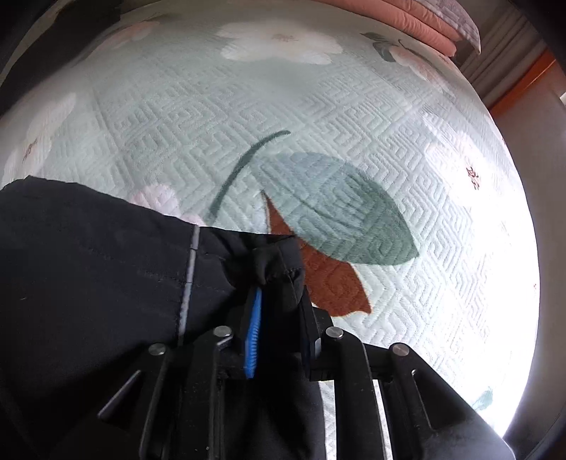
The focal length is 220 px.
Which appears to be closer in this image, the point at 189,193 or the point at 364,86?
the point at 189,193

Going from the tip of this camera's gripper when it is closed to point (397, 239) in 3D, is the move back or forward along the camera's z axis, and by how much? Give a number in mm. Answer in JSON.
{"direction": "forward", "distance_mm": 39}

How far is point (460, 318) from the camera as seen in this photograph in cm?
15.6

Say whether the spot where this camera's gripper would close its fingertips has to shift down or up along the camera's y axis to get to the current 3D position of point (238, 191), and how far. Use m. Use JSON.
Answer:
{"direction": "up", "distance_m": 0.070}

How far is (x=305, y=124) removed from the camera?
0.623ft

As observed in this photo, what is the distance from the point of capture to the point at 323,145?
0.186 m

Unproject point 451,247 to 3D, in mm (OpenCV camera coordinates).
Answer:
(177, 13, 177)

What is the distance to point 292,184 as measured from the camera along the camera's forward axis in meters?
0.169

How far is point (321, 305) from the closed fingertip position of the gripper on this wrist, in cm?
3.0

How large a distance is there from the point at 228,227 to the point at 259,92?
15.3 centimetres

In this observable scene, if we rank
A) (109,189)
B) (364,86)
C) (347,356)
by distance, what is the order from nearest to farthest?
(347,356) < (109,189) < (364,86)

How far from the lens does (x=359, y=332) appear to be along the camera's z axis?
14.0 centimetres

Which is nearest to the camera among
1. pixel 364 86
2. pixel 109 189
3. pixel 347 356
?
pixel 347 356

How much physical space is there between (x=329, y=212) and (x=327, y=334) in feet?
0.355

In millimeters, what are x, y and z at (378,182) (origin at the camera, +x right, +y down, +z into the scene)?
(89, -49, 184)

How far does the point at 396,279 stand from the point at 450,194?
142 mm

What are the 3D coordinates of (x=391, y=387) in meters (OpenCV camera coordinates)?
(0.038, 0.053, 0.054)

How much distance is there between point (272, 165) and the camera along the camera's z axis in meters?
0.172

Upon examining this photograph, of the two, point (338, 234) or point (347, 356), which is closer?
point (347, 356)

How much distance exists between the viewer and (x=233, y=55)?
20.7 cm

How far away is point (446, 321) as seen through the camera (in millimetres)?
153

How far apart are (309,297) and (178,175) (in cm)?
13.8

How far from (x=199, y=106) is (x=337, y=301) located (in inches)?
8.54

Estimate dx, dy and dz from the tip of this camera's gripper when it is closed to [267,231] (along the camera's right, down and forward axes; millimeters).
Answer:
(-12, -39, 24)

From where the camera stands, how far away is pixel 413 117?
22.7cm

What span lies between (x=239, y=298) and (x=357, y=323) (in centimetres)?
8.6
